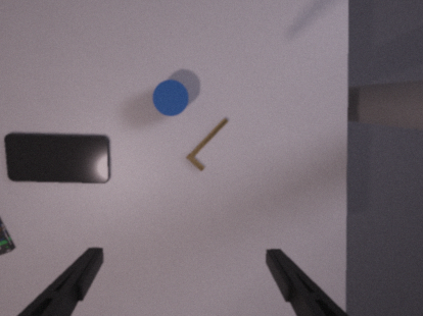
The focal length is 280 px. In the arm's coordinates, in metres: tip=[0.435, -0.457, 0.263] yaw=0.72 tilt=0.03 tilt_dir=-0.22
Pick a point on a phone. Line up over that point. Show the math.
Phone: at (57, 158)
Going straight down, the gripper lands at: (182, 139)
Offset right in the picture ≈ -0.190 m
Offset up in the picture ≈ -0.032 m
Picture right, in the arm's axes = (cos(yaw), sin(yaw)) = (cos(0.72), sin(0.72)) = (0.752, 0.659)
Picture up, in the arm's axes = (-sin(yaw), cos(yaw)) = (-0.659, 0.752)
Move = offset right × picture right + offset up × picture up = -0.190 × (0.752, 0.659) + (-0.032) × (-0.659, 0.752) = (-0.122, -0.149) m
New position = tip + move = (0.435, -0.457) + (-0.122, -0.149) = (0.313, -0.606) m
Distance to move = √((-0.122)² + (-0.149)²) = 0.193 m
Already lined up (within 0.02 m)? 0.193 ≥ 0.02, so no
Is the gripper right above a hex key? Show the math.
Hex key: at (203, 143)
Going straight down, the gripper lands at: (182, 139)
Offset right in the picture ≈ 0.032 m
Offset up in the picture ≈ -0.007 m
Picture right, in the arm's axes = (cos(yaw), sin(yaw)) = (cos(0.72), sin(0.72)) = (0.752, 0.659)
Picture up, in the arm's axes = (-sin(yaw), cos(yaw)) = (-0.659, 0.752)
Move = offset right × picture right + offset up × picture up = 0.032 × (0.752, 0.659) + (-0.007) × (-0.659, 0.752) = (0.029, 0.016) m
New position = tip + move = (0.435, -0.457) + (0.029, 0.016) = (0.464, -0.441) m
Distance to move = √(0.029² + 0.016²) = 0.033 m
Lined up (within 0.02 m)? 0.033 ≥ 0.02, so no
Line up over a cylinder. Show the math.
Cylinder: at (170, 98)
Going straight down, the gripper lands at: (182, 139)
Offset right in the picture ≈ -0.016 m
Offset up in the picture ≈ 0.061 m
Picture right, in the arm's axes = (cos(yaw), sin(yaw)) = (cos(0.72), sin(0.72)) = (0.752, 0.659)
Picture up, in the arm's axes = (-sin(yaw), cos(yaw)) = (-0.659, 0.752)
Move = offset right × picture right + offset up × picture up = -0.016 × (0.752, 0.659) + 0.061 × (-0.659, 0.752) = (-0.052, 0.035) m
New position = tip + move = (0.435, -0.457) + (-0.052, 0.035) = (0.383, -0.422) m
Distance to move = √((-0.052)² + 0.035²) = 0.063 m
Already lined up (within 0.02 m)? 0.063 ≥ 0.02, so no
